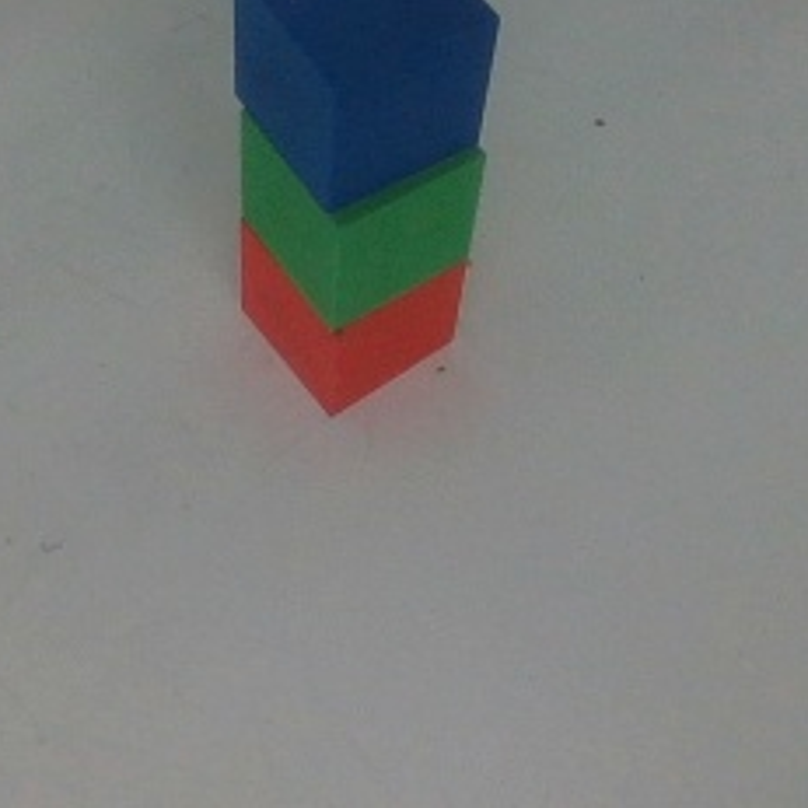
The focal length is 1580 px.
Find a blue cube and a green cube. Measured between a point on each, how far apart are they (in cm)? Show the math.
Blue cube: pixel (365, 22), depth: about 40.4 cm
Green cube: pixel (358, 253), depth: about 43.8 cm
Offset in the image plane: about 6.1 cm
Depth offset = 43.8 - 40.4 = 3.4 cm
Total distance = sqrt(offset in the image plane^2 + depth offset^2) = sqrt(6.1^2 + 3.4^2) = 7.0 cm
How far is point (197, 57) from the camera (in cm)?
61.1
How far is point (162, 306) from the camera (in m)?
0.532
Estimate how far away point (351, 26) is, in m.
0.402
